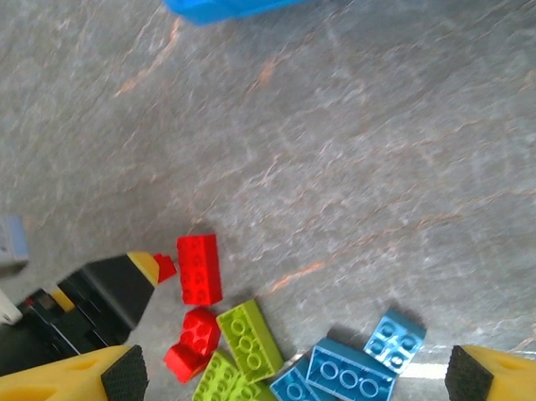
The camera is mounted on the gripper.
Would turning the camera right swing it away from or toward the light blue lego at pixel <396, 340>?
Options: toward | away from
toward
If the light blue lego at pixel <396, 340> were pushed a little toward the left edge of the frame, would it get farther from the centre?
Options: no | yes
no
